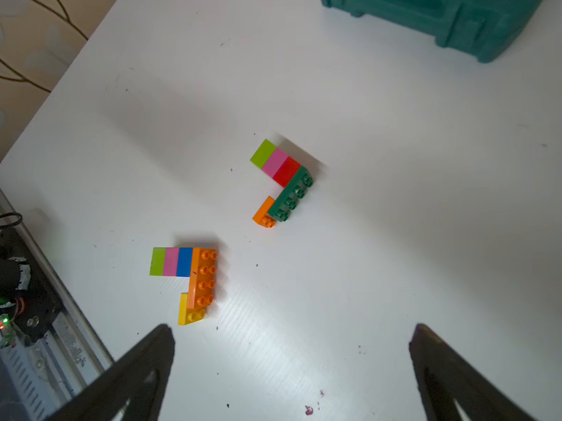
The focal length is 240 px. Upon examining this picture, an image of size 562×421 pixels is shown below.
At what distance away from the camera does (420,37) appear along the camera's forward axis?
0.970ft

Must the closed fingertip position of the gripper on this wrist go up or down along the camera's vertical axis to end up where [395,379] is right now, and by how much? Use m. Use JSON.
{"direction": "down", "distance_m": 0.104}

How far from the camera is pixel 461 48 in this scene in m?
0.262

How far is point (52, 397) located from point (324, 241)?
413mm

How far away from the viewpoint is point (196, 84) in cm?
38.6

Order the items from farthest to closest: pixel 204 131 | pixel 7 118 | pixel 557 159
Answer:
pixel 7 118 → pixel 204 131 → pixel 557 159

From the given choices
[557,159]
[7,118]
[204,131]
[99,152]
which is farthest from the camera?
[7,118]

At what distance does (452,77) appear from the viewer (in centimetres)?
27.5

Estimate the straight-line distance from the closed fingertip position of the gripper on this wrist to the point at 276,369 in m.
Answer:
0.201

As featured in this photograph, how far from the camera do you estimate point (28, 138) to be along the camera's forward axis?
1.564ft

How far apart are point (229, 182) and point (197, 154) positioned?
0.073 metres

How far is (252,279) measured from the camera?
291mm

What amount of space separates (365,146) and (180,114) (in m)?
0.289

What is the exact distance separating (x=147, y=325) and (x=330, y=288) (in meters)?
0.244

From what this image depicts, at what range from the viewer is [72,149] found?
17.11 inches

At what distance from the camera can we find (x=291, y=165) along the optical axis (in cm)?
26.8

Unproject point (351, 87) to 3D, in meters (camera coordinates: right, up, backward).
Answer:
(0.094, 0.153, -0.308)

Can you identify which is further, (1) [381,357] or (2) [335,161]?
(2) [335,161]

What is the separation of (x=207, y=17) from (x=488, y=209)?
0.498 m

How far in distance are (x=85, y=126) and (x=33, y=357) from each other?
350mm

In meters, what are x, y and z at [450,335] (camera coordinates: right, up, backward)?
(0.164, -0.113, -0.224)

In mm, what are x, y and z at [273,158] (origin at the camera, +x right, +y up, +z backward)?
(-8, 57, -276)

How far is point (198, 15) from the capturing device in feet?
1.375

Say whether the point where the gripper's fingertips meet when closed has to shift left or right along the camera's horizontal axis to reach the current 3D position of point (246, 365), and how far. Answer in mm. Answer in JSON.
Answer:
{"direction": "left", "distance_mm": 43}

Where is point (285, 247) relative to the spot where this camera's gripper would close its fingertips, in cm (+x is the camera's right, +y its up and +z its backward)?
(0.3, 0.8, -19.2)

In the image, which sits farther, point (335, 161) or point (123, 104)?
point (123, 104)

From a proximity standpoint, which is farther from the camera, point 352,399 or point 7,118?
point 7,118
